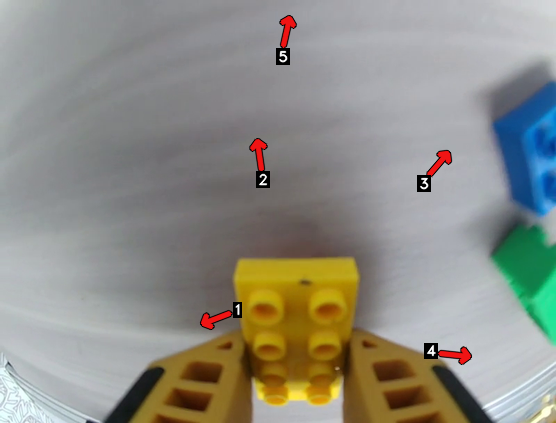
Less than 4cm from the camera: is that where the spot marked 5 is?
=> nope
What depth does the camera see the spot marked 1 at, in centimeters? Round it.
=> about 10cm
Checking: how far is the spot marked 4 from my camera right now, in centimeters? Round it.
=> about 11cm
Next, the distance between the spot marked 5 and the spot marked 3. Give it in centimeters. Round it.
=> about 6cm
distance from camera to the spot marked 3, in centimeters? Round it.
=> about 8cm
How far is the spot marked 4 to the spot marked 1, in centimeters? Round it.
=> about 13cm
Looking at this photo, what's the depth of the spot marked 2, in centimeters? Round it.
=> about 8cm
